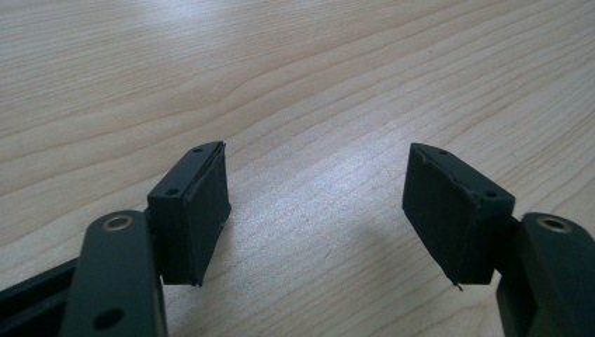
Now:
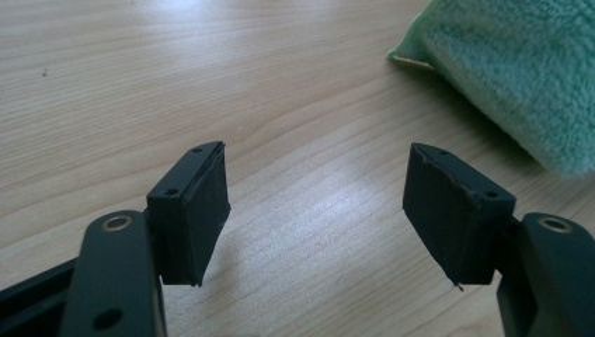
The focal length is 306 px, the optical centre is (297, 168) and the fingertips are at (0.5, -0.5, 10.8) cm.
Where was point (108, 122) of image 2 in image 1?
[59, 81]
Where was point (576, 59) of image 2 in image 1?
out of view
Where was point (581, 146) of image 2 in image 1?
out of view
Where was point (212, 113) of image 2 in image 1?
[183, 71]
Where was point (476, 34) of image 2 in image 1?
out of view
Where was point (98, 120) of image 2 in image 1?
[47, 78]
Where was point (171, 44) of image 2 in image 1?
out of view
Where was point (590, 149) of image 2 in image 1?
out of view
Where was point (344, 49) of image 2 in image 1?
[335, 3]
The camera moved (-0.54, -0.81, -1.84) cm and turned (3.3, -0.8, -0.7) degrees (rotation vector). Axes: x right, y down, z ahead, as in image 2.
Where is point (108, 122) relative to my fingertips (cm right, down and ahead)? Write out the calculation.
In image 1: (59, 81)
Lens distortion: small
With the camera's turn undone = (59, 81) rotated by (-3.3, 0.8, 0.7) degrees = (70, 98)
Disparity in x = 70 - 108 = -38 px
Pixels from centre = 70 - 297 = -227 px
Depth = (focal length * move right - pixels from centre * move ahead) / disparity = (306 * (-0.54) - (-227) * (-1.84)) / (-38) = (-165.24 - 417.68) / (-38) = -582.92 / (-38) = 15.3 cm
Right of the camera = (x - centre x) * depth / focal length = (108 - 297) * 15.3 / 306 = -9.5 cm
Down from the camera = (y - centre y) * depth / focal length = (122 - 168) * 15.3 / 306 = -2.3 cm
Offset = (right, down, depth) - fingertips = (-9.5, -2.3, 15.3) - (0.5, -0.5, 10.8) = (-10.0, -1.8, 4.5) cm
Between the fingers? no
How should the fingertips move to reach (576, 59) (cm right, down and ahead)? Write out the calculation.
In image 1: out of view, so can't triangulate
Depth by eye ≈ 13.2 cm
Right of the camera = (x - centre x) * depth / focal length = (576 - 297) * 13.2 / 306 = 12.0 cm
Down from the camera = (y - centre y) * depth / focal length = (59 - 168) * 13.2 / 306 = -4.7 cm
Offset = (right, down, depth) - fingertips = (12.0, -4.7, 13.2) - (0.5, -0.5, 10.8) = (11.5, -4.2, 2.4) cm
Between the fingers? no
